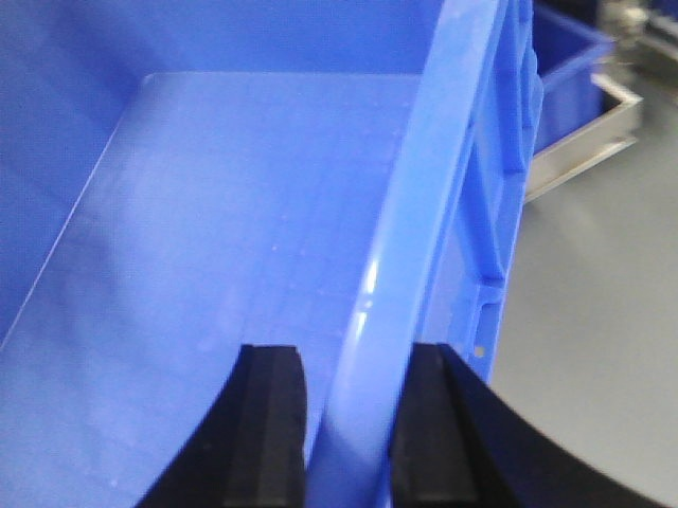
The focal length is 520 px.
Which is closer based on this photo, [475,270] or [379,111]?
[475,270]

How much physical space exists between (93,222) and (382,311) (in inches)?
13.03

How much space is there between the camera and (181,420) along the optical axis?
11.27 inches

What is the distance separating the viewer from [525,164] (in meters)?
0.290

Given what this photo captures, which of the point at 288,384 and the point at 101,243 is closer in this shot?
the point at 288,384

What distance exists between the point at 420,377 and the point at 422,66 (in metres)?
0.274

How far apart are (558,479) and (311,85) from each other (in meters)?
0.327

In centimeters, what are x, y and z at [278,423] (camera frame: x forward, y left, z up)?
(8.7, 1.0, -3.1)

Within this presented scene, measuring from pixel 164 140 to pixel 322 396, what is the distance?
0.720 ft

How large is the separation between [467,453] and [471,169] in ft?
0.287

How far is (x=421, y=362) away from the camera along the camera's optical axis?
4.36 inches

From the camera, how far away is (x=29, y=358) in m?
0.347

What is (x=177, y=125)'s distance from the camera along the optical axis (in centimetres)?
39.1

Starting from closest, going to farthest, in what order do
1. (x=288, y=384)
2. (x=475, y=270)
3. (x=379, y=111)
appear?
(x=288, y=384), (x=475, y=270), (x=379, y=111)

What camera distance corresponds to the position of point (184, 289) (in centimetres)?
32.7

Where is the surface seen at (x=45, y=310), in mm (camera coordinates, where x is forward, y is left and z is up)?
(361, 202, -52)

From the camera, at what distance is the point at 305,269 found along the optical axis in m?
0.307

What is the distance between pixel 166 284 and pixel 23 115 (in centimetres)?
15.5

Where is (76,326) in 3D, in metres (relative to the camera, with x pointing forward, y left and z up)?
(0.346, 0.173, -0.060)

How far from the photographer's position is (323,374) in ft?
0.955

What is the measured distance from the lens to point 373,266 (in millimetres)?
118

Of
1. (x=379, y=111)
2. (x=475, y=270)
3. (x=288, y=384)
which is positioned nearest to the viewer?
(x=288, y=384)

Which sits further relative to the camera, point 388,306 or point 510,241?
point 510,241
